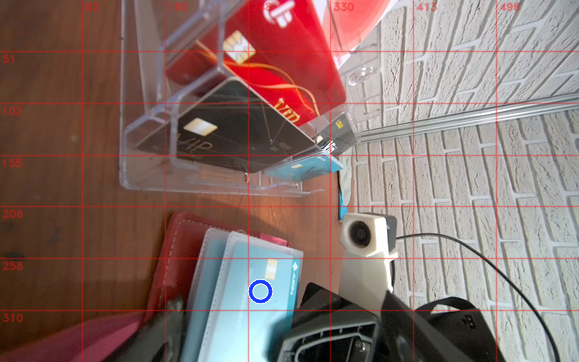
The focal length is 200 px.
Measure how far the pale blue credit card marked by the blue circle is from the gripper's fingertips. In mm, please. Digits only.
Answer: 13
